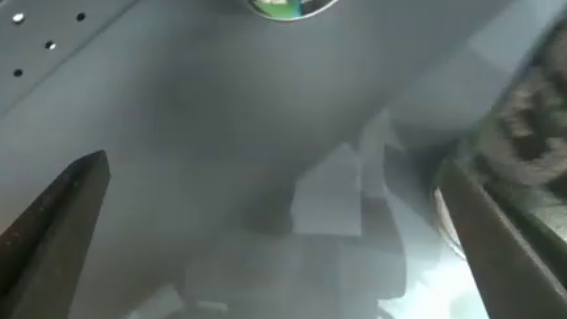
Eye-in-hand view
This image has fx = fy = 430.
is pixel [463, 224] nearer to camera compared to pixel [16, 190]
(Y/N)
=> Y.
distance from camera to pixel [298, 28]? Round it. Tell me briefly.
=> The camera is 24 cm from pixel [298, 28].
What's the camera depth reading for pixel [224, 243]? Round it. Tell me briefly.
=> The depth is 21 cm.
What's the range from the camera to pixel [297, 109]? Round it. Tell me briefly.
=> That's 23 cm.
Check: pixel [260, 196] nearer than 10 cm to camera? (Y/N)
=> N.
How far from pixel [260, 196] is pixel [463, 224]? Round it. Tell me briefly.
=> 12 cm or so.
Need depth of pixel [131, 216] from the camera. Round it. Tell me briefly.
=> 22 cm from the camera.
